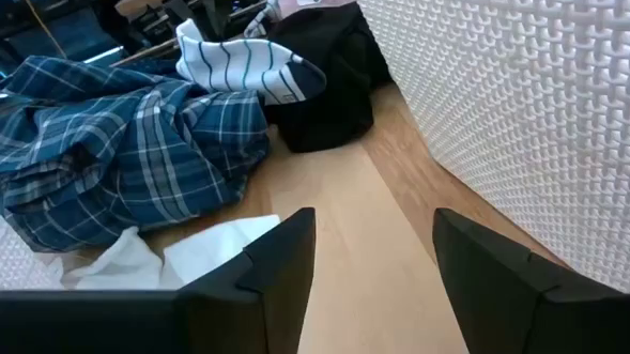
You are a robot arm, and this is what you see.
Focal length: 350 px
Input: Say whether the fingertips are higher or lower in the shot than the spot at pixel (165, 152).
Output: lower
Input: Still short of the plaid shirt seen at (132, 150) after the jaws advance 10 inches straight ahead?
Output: nope
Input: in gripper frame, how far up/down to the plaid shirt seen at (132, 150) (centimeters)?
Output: down 2.0 centimeters
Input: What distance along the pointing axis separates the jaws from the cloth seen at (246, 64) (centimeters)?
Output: 23.7 centimeters
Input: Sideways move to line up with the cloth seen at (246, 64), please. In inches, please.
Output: left 4.1 inches
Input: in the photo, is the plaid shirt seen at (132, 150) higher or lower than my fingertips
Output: higher
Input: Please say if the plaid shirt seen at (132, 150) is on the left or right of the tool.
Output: left
